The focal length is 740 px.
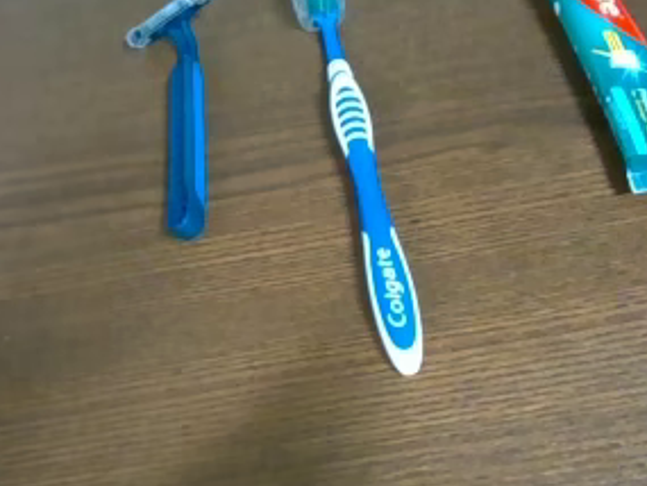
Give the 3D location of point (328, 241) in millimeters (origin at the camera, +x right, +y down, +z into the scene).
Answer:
(2, -1, 252)

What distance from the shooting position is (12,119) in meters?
0.30

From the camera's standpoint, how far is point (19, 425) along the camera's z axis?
0.752ft

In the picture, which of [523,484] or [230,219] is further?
[230,219]

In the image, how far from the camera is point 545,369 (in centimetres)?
21.8

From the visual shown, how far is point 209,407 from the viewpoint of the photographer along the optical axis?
22.5 centimetres

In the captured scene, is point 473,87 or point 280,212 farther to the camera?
point 473,87

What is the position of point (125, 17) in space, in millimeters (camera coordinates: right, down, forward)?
(-91, -104, 333)

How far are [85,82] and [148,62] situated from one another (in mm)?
28

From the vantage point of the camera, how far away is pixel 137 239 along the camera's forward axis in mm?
262

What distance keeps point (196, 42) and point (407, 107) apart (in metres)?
0.10

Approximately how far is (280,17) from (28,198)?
0.431ft

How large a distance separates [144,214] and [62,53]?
0.350 ft

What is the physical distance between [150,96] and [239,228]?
0.08 metres

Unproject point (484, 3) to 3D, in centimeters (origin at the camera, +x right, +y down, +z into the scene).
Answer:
(6.8, -10.2, 30.7)

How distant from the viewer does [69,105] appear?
0.30 meters

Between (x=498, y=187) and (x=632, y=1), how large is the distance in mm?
113

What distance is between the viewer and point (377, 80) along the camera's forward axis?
291 millimetres

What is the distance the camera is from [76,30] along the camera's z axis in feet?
1.09

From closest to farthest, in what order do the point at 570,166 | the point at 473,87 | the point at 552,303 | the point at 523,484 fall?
the point at 523,484 < the point at 552,303 < the point at 570,166 < the point at 473,87

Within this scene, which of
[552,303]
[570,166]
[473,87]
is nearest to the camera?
[552,303]

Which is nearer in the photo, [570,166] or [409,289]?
[409,289]

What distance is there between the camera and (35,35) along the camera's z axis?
1.096 feet
